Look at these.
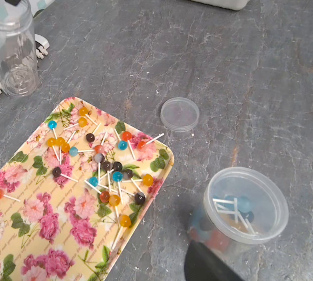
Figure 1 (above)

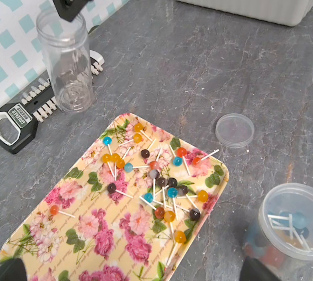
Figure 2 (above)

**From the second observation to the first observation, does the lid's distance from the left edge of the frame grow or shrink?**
shrink

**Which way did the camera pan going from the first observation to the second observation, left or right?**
left

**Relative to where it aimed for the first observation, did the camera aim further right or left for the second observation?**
left

